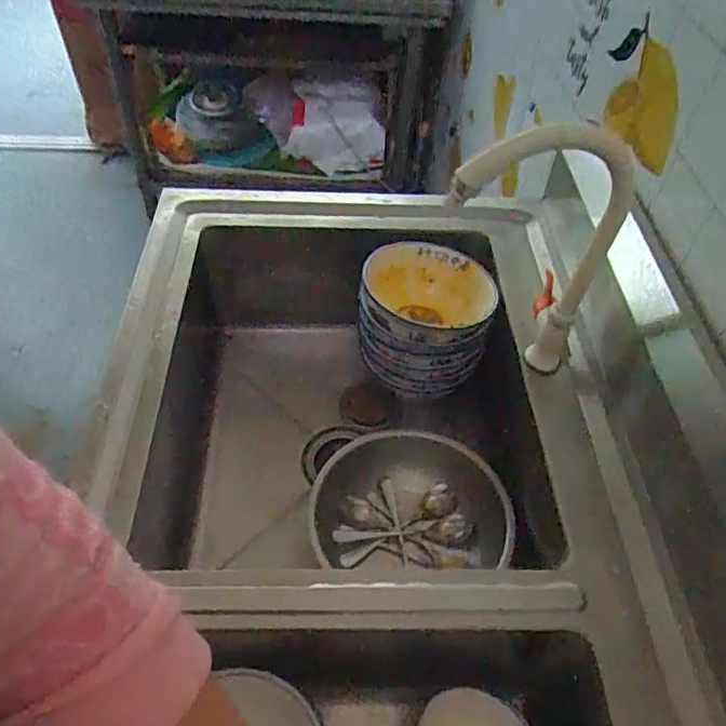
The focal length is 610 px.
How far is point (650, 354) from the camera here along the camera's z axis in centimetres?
66.9

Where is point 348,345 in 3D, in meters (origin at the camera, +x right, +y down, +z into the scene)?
(-0.023, -0.028, 0.976)

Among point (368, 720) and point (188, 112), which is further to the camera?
point (188, 112)

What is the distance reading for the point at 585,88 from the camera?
855 mm

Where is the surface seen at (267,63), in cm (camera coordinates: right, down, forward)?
(-26.8, -84.1, 172.0)

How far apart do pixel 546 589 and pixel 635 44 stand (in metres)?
0.625

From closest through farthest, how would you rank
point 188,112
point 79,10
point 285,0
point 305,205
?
point 305,205
point 285,0
point 79,10
point 188,112

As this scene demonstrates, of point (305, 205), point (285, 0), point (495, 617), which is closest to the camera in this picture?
point (495, 617)

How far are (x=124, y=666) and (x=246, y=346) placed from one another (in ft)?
2.271

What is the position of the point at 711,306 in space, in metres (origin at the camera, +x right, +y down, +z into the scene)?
(0.354, -0.058, 0.624)

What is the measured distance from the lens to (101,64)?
1.661 m

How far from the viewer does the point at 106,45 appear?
1.611 m

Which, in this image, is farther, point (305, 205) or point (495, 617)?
point (305, 205)

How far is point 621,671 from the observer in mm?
522

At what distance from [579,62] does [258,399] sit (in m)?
0.685

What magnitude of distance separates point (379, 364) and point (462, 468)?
0.178 meters

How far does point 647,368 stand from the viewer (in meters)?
0.676

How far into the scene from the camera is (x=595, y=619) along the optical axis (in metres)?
0.531

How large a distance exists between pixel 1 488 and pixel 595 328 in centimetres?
58.7

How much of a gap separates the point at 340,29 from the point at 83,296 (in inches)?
41.79

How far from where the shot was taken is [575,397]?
71.1 cm

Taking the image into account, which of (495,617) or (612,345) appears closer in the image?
(495,617)

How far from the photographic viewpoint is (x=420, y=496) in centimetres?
81.7
